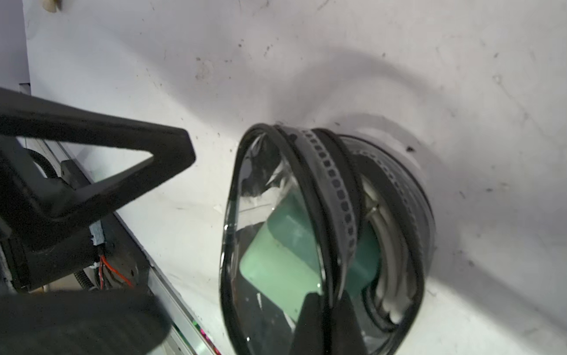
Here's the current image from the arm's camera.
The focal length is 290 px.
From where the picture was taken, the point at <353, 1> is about 10.3 centimetres away.
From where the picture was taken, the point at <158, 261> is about 28.1 centimetres away.
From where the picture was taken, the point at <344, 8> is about 10.6 centimetres away.
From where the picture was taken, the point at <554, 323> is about 8.6 centimetres away.
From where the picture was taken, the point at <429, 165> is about 10.0 centimetres away.
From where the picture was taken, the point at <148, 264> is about 30.2 centimetres away.
